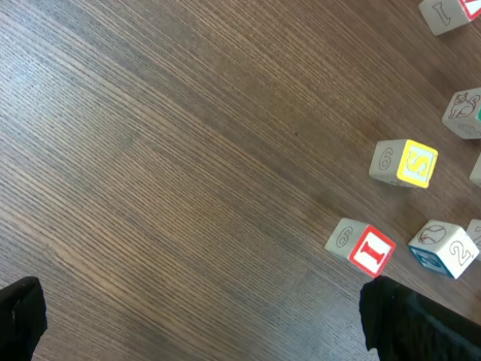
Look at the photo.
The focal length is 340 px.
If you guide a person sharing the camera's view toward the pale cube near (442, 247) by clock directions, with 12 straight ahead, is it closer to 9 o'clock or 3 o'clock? 3 o'clock
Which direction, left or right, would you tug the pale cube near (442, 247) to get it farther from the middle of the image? Right
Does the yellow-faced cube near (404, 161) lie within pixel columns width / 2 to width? Yes
